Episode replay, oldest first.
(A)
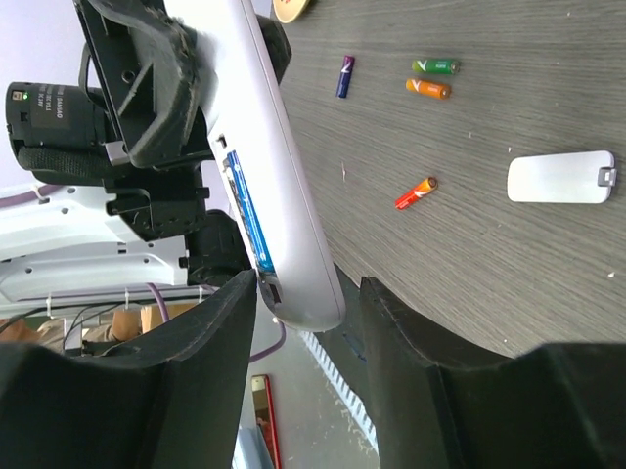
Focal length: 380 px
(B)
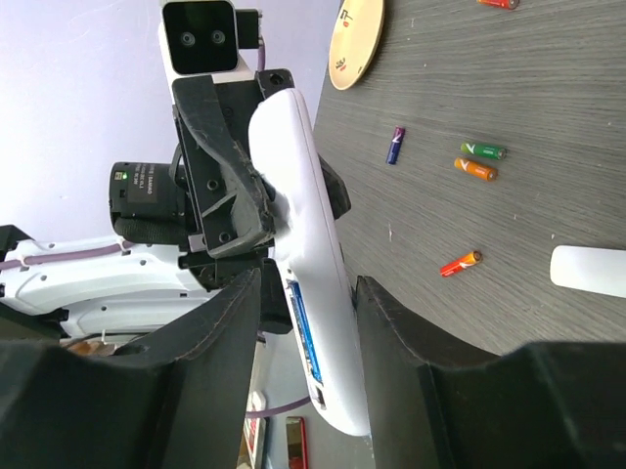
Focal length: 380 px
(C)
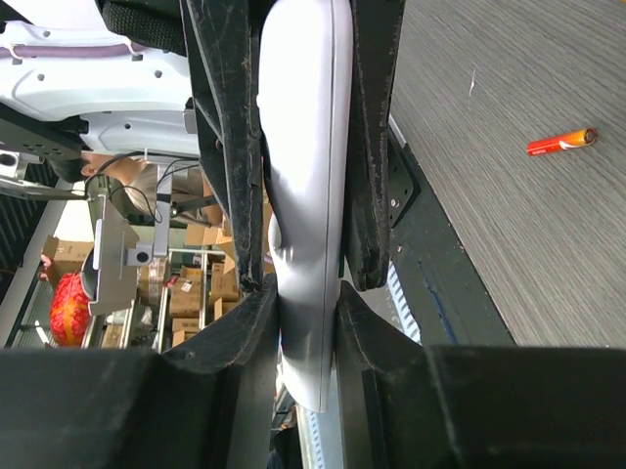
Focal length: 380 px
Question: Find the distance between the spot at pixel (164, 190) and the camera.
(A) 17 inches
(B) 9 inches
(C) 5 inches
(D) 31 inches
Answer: D

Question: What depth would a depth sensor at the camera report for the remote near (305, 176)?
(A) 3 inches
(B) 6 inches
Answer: A

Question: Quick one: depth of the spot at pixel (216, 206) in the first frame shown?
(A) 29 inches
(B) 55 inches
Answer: A

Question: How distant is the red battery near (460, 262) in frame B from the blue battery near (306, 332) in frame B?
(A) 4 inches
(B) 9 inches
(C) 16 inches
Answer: B

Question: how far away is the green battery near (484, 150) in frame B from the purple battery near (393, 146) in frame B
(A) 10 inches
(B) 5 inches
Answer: B

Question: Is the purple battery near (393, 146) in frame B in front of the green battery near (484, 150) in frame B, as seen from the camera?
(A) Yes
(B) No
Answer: B

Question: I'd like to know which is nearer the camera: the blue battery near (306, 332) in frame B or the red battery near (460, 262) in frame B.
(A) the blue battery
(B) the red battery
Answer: A

